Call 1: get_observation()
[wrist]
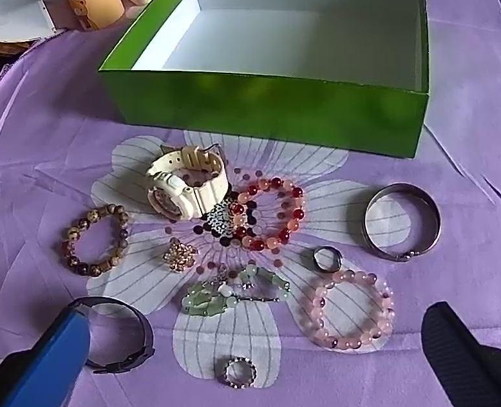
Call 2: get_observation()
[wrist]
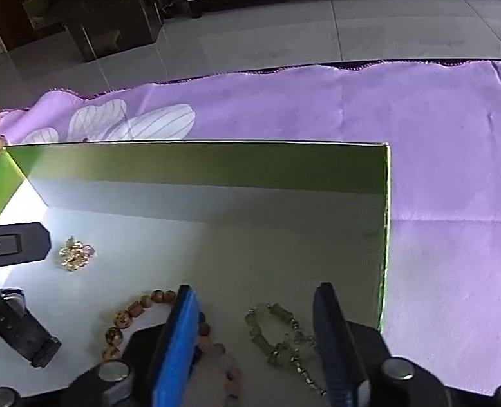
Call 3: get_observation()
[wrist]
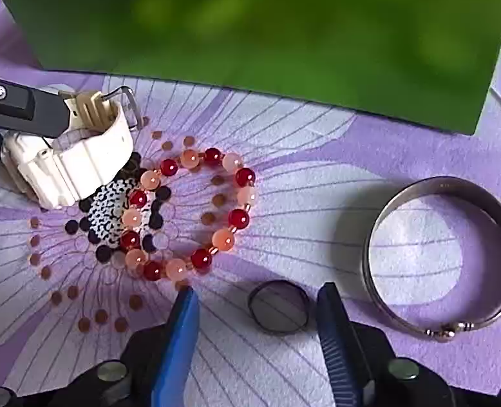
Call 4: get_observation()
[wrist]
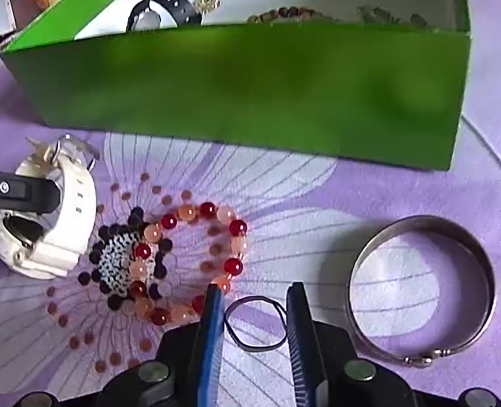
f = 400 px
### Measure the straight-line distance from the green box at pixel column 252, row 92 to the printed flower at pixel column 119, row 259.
The distance is about 4.0in.

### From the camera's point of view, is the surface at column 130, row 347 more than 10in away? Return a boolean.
False

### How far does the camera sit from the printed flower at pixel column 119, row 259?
Roughly 7.3in.

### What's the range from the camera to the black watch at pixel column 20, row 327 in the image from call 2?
Its depth is about 7.2in.

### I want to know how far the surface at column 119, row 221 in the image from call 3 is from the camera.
6.4in or so.

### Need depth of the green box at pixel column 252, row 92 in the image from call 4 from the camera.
Around 6.8in.

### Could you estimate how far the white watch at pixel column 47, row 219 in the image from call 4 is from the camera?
I'd estimate 6.8in.

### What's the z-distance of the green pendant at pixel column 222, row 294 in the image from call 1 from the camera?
The camera is 10.8in from the green pendant at pixel column 222, row 294 in the image from call 1.

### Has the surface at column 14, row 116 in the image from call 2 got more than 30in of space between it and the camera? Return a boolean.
False

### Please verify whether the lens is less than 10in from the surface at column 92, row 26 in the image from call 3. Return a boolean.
True

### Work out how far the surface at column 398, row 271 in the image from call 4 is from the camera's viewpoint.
Roughly 5.9in.

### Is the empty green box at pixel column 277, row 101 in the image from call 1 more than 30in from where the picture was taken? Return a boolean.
False

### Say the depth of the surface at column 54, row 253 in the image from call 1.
About 12.5in.

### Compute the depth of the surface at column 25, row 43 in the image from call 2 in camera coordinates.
Its depth is about 86.5in.

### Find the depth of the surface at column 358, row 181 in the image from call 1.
Around 12.0in.

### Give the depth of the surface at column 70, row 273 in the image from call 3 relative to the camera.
6.0in from the camera.

